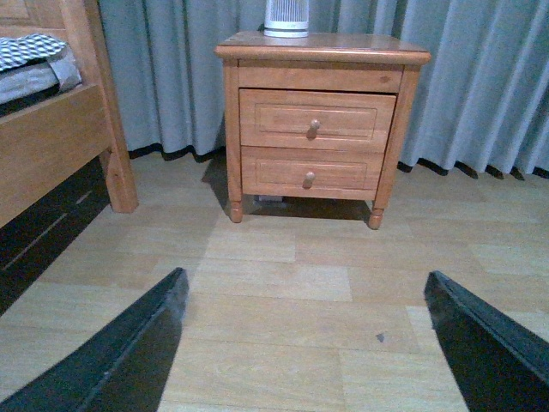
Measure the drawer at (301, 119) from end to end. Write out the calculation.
Physical span ≈ 36.7 cm
Endpoints: (240, 116), (390, 124)
Span in the image = √((390 - 240)² + (124 - 116)²) = 150 px
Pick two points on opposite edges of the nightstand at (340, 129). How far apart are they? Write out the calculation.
Physical span ≈ 44.3 cm
Endpoints: (225, 124), (405, 133)
Span in the image = √((405 - 225)² + (133 - 124)²) = 180 px
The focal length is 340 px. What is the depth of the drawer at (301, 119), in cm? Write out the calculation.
Depth = focal length · physical span / span in the image = 340 · 36.7 / 150 = 83.2 cm
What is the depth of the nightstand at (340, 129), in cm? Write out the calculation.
Depth = focal length · physical span / span in the image = 340 · 44.3 / 180 = 83.7 cm
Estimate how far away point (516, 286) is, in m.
0.82
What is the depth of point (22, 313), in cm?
70.8
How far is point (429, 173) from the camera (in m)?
1.38
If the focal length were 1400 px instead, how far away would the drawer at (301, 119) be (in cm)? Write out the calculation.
Depth = focal length · physical span / span in the image = 1400 · 36.7 / 150 = 342.5 cm
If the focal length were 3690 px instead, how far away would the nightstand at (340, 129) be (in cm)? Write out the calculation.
Depth = focal length · physical span / span in the image = 3690 · 44.3 / 180 = 908.1 cm
